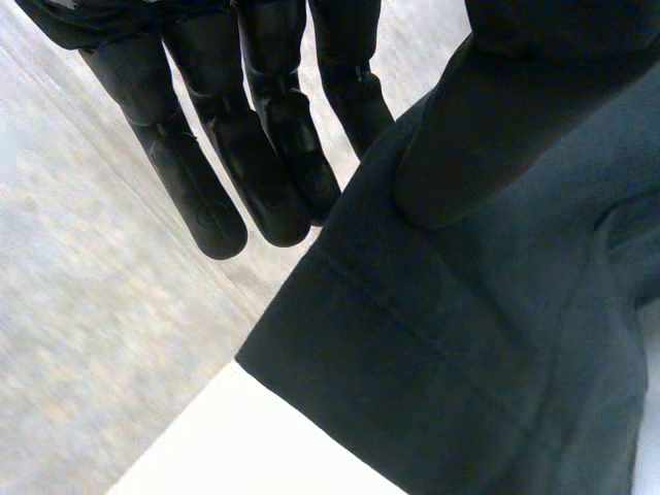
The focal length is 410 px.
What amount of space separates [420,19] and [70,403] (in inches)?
43.31

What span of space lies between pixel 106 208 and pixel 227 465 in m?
0.429

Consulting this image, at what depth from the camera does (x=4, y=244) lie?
57.2cm

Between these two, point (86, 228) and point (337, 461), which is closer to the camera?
point (337, 461)

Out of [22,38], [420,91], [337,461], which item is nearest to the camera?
[337,461]

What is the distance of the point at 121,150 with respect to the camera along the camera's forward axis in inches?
25.71

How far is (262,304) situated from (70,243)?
0.331m

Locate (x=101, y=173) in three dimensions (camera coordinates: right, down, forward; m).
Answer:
(-0.364, -0.123, 0.638)

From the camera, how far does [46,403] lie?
23.33 inches

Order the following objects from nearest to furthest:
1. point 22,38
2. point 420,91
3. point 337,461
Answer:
point 337,461 → point 22,38 → point 420,91

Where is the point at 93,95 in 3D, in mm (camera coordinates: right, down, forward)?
(-376, -246, 635)

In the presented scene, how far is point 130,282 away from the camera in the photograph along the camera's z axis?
2.148ft

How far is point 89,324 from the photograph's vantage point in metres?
0.623

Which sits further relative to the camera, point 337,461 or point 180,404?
point 180,404

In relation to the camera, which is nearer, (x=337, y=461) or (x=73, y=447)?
(x=337, y=461)

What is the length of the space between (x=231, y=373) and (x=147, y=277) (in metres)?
0.215

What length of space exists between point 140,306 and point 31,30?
0.444 metres

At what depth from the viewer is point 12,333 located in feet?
1.884

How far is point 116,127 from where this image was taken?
0.651 metres

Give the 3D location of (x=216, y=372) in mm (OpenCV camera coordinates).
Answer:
(-206, 218, 723)

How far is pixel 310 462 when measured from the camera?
0.406 meters

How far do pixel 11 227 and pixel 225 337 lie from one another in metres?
0.364

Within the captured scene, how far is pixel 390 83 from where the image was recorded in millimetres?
952
